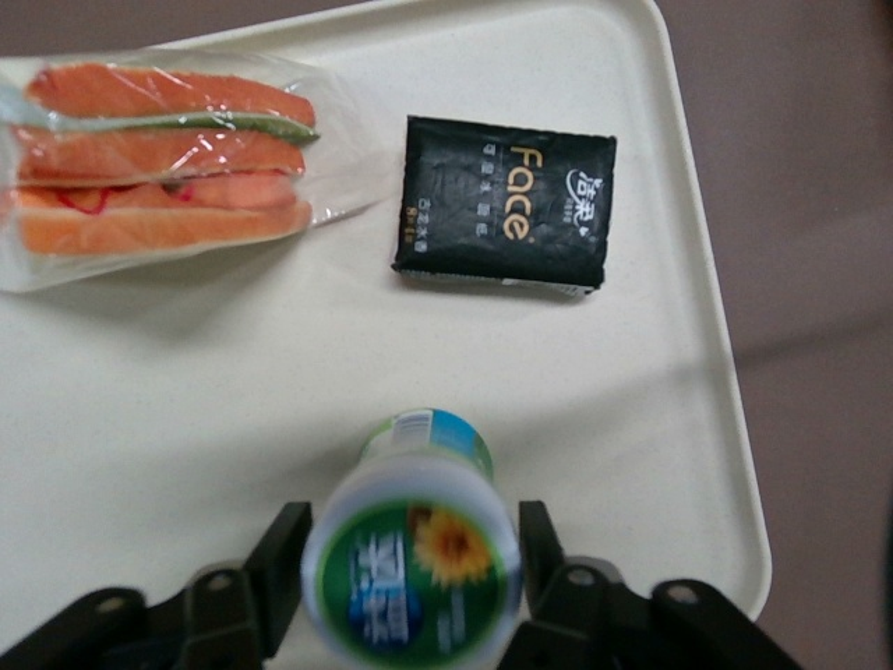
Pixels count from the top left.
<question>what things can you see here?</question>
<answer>tray, black packet, bagged orange food, plastic container, gripper</answer>
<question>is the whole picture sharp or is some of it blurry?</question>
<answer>a bit soft, blurry up close</answer>
<question>How far is the black packet at pixel 503,207 from the end effector fingertips? (in centimeters) A rough figure will do.</question>
<answer>10 cm</answer>
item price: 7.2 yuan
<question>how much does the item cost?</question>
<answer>it costs 7.2 yuan.</answer>
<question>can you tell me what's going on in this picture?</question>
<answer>a black gripper is around a white container with a green flower label, over a pale tray that also holds a black packet and some orange food in a clear bag.</answer>
